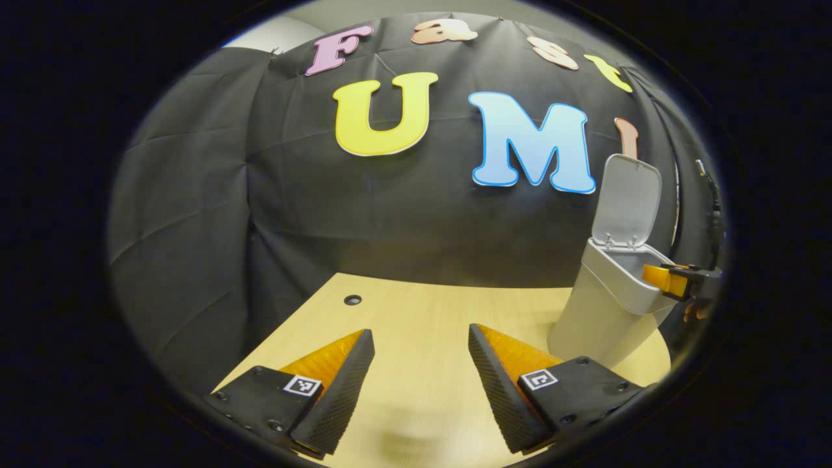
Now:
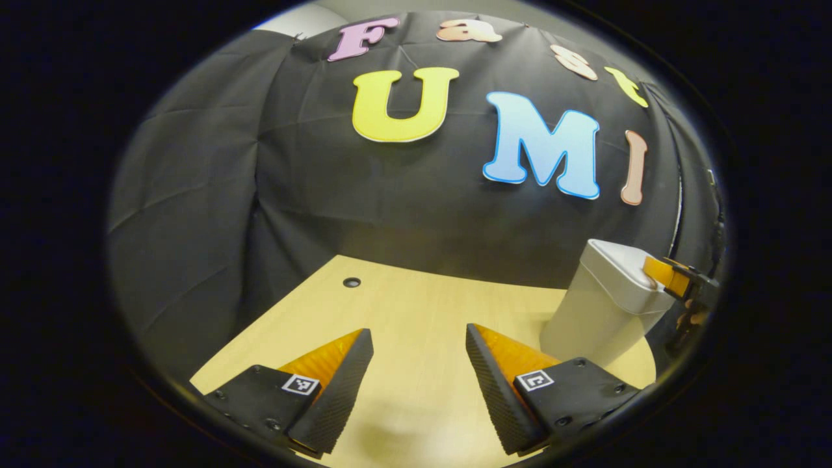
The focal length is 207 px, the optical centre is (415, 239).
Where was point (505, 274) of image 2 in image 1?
[507, 279]
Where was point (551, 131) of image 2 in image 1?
[538, 127]
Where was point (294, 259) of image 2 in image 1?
[295, 280]
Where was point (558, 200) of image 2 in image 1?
[554, 198]
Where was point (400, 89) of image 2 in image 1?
[380, 99]
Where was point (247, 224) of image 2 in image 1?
[245, 247]
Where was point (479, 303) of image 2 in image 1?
[482, 311]
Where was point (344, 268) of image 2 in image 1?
[345, 286]
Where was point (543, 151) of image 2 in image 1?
[533, 149]
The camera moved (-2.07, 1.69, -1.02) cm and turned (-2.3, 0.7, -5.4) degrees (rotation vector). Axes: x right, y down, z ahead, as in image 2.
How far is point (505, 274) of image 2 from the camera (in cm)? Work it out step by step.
Same point in image 1: (507, 279)
Lens distortion: too large to triangulate
Depth ≈ 63.0 cm
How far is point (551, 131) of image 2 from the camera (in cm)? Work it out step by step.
Same point in image 1: (538, 127)
Lens distortion: too large to triangulate
Depth ≈ 44.6 cm
